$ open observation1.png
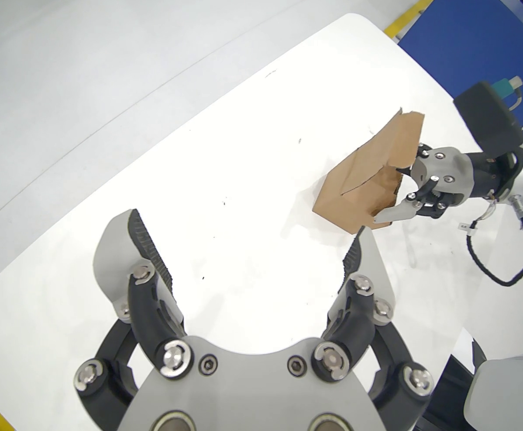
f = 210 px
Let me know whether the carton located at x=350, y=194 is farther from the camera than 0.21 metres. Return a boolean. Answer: True
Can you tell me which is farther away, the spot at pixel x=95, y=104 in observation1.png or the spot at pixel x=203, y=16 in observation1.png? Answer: The spot at pixel x=203, y=16 in observation1.png, it's more distant.
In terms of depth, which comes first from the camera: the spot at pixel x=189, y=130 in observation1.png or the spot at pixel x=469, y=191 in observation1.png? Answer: The spot at pixel x=469, y=191 in observation1.png, I think.
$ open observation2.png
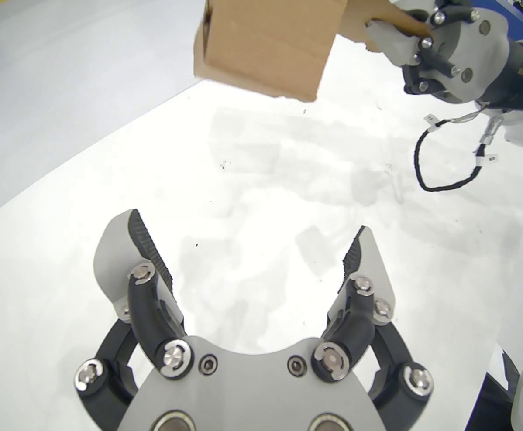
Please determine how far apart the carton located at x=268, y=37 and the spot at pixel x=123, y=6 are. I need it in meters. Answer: The distance is about 2.159 metres.
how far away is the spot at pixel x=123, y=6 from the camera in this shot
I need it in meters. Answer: The spot at pixel x=123, y=6 sits about 1.370 metres away.
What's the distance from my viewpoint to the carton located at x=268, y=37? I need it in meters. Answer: About 0.116 metres.
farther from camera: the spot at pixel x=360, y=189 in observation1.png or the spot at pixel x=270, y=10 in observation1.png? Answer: That's the spot at pixel x=270, y=10 in observation1.png.
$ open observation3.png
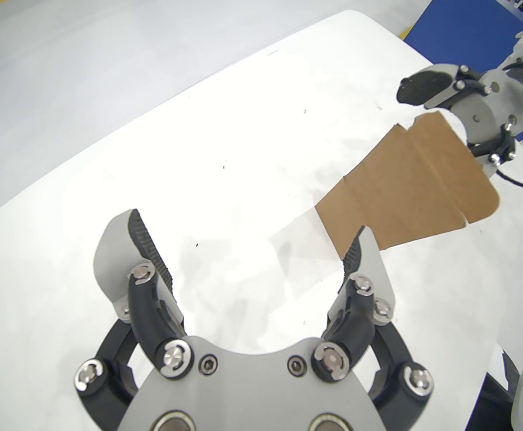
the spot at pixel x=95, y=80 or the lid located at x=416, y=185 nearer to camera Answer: Closer: the lid located at x=416, y=185
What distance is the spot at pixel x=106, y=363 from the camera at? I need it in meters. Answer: Roughly 0.065 metres.
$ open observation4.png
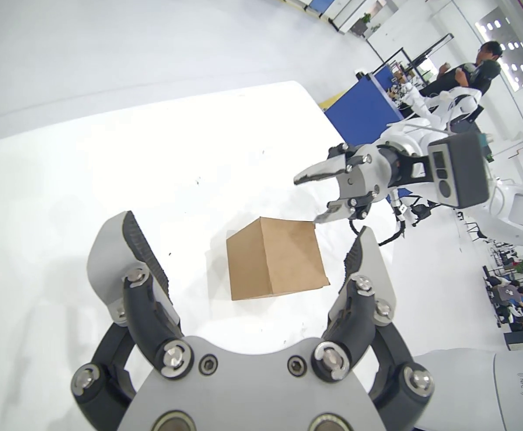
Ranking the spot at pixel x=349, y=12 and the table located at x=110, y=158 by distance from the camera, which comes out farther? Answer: The spot at pixel x=349, y=12 sits farther back.
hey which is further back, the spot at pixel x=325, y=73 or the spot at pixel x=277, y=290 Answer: The spot at pixel x=325, y=73 is the more distant one.
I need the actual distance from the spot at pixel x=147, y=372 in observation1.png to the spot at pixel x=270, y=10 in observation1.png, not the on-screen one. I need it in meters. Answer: Estimated: 2.051 metres.
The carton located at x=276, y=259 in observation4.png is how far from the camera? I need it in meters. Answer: I'd say 0.221 metres.
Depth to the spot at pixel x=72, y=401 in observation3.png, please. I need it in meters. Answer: About 0.162 metres from the camera.
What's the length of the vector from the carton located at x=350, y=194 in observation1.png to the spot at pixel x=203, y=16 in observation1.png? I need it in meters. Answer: Around 1.692 metres, point to point.
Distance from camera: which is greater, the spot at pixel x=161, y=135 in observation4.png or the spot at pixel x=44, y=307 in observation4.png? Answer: That would be the spot at pixel x=161, y=135 in observation4.png.
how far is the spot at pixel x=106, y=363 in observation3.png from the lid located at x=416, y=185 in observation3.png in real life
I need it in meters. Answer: About 0.201 metres.
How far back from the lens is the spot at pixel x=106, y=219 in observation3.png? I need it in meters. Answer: The depth is 0.227 metres.
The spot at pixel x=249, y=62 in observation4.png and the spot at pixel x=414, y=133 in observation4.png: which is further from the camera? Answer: The spot at pixel x=249, y=62 in observation4.png, it's more distant.
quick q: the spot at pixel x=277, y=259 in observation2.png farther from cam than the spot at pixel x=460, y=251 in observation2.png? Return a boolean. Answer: False
